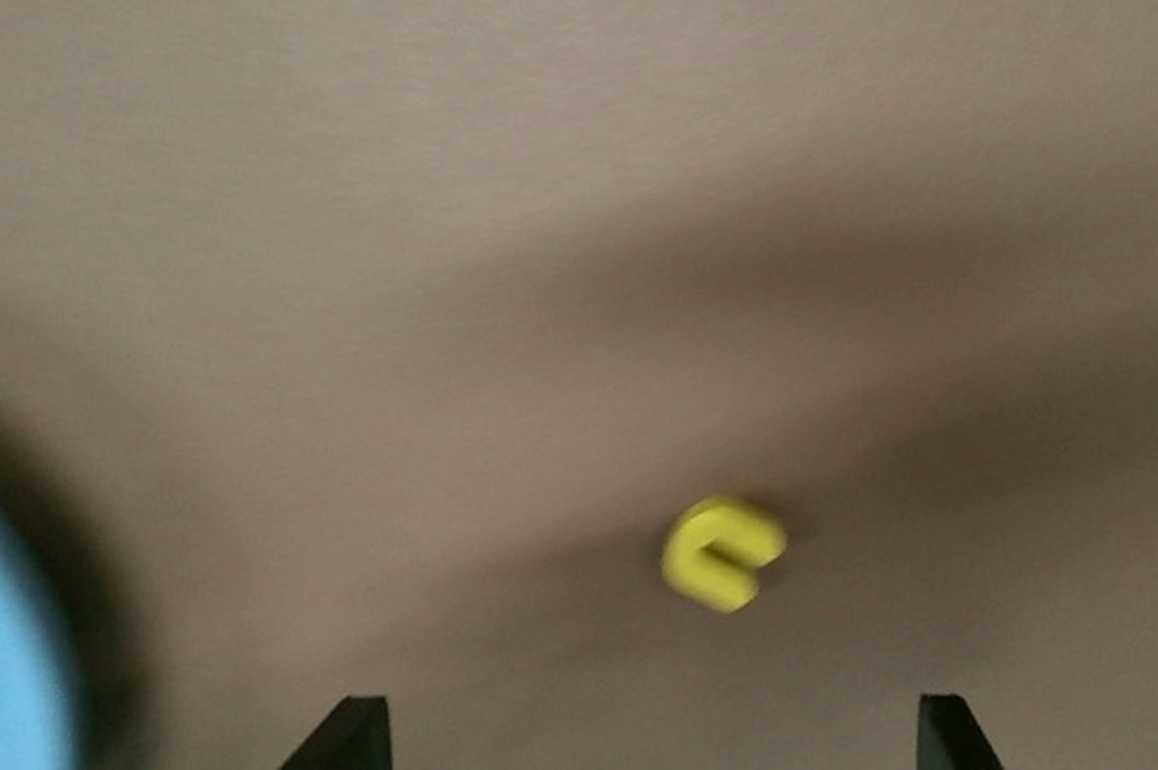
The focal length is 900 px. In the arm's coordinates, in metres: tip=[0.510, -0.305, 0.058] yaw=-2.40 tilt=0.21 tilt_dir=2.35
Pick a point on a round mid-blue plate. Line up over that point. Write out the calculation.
Round mid-blue plate: at (21, 667)
Spot straight below the gripper: (668, 562)
Offset right in the picture ≈ -0.145 m
Offset up in the picture ≈ -0.011 m
Picture right, in the arm's axes = (cos(yaw), sin(yaw)) = (cos(-2.40), sin(-2.40)) = (-0.737, -0.675)
Picture up, in the arm's axes = (-sin(yaw), cos(yaw)) = (0.675, -0.737)
Move = offset right × picture right + offset up × picture up = -0.145 × (-0.737, -0.675) + (-0.011) × (0.675, -0.737) = (0.099, 0.106) m
New position = tip + move = (0.510, -0.305) + (0.099, 0.106) = (0.609, -0.199) m
Distance to move = √(0.099² + 0.106²) = 0.145 m
Lined up before moving (within 0.02 m)? 0.145 ≥ 0.02, so no
